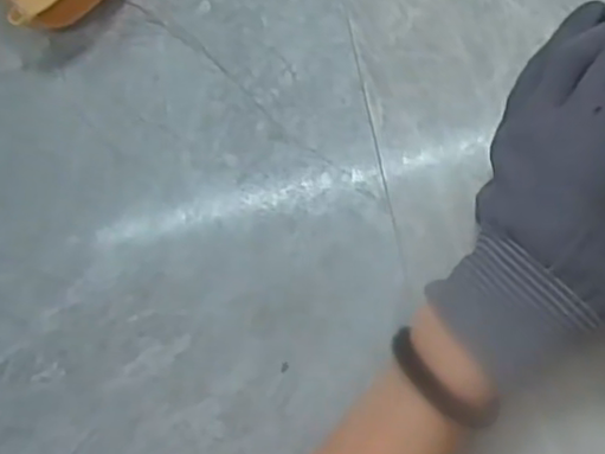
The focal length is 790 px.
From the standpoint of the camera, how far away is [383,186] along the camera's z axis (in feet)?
1.146

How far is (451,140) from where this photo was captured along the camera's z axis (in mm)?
337

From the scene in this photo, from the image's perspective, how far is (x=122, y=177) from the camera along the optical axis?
38.5cm

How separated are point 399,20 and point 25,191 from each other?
197mm

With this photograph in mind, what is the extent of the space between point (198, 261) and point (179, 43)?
10.2 cm

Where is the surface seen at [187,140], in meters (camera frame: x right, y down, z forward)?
(-0.052, -0.041, 0.375)

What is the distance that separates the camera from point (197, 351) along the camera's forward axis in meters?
0.372

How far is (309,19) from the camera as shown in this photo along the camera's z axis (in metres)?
0.360

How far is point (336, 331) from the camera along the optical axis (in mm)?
355

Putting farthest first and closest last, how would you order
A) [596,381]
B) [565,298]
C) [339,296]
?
[339,296] > [596,381] > [565,298]

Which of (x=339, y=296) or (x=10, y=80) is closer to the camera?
(x=339, y=296)

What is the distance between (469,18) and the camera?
33.6 centimetres

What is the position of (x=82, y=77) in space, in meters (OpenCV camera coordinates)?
(-0.104, -0.072, 0.394)

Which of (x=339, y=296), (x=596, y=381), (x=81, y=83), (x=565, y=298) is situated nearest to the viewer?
(x=565, y=298)

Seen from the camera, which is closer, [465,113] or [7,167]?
[465,113]

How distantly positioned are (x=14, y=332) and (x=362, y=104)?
20.0 cm

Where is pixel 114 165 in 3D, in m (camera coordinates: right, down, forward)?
(-0.087, -0.030, 0.386)

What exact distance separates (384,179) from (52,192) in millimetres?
160

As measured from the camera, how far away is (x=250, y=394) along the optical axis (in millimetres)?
365

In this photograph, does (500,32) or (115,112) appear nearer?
(500,32)

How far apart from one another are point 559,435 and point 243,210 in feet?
0.560

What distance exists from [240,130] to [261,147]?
0.012 meters

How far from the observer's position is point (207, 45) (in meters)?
0.370
